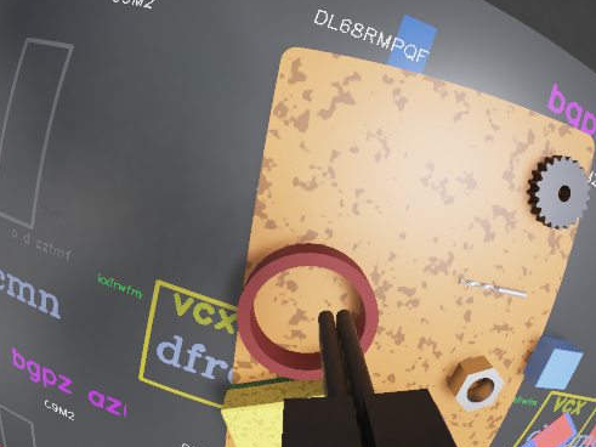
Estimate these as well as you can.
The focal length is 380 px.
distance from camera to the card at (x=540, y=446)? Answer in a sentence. The card at (x=540, y=446) appears at a camera distance of 30.0 cm.
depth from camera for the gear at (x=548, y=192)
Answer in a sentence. The distance from the camera to the gear at (x=548, y=192) is 23.5 cm.
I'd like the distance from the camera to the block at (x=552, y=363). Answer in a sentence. Along the camera's viewing axis, the block at (x=552, y=363) is 25.1 cm out.
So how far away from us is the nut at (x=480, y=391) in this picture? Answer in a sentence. The nut at (x=480, y=391) is at a depth of 27.2 cm.
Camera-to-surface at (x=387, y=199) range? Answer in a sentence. The range from the camera to the surface at (x=387, y=199) is 25.1 cm.
